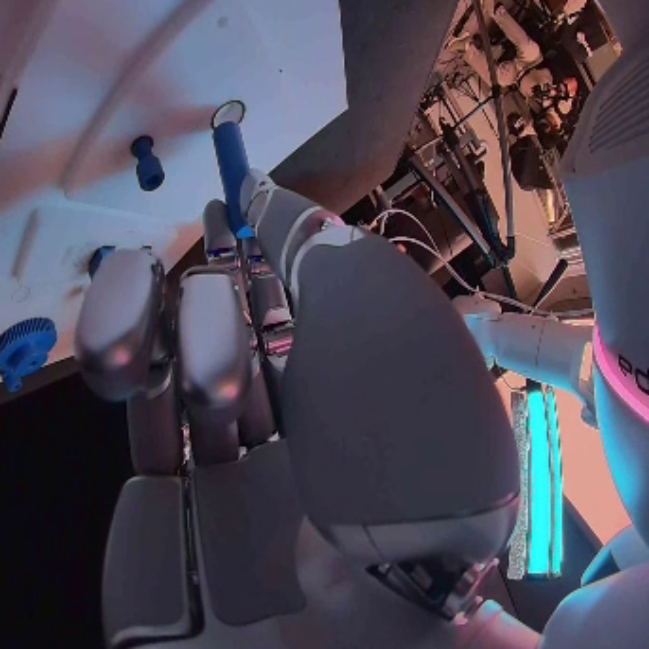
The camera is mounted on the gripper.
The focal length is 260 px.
Prompt: What is the distance between the camera and pixel [188, 245], in cm? Number only.
Response: 22.6

Prompt: Tell me the distance from the viewpoint to pixel [335, 74]. I need it in cm. Number only.
Response: 15.1

Prompt: How far apart are pixel [441, 224] and pixel [188, 245] in real space, point to point, in cm? Number only.
Response: 142.8

Prompt: Depth to pixel [513, 352], please. I need it in cm. Number only.
Response: 38.7

Prompt: Compared with pixel [362, 40], is pixel [441, 224] farther from the camera? (Y/N)
Response: Y

Prompt: Along the viewing direction, how far away is pixel [150, 228], in cm? Number only.
Response: 15.7

Prompt: What's the distance to pixel [190, 78] from the camera position, in cm? Number only.
Response: 8.3

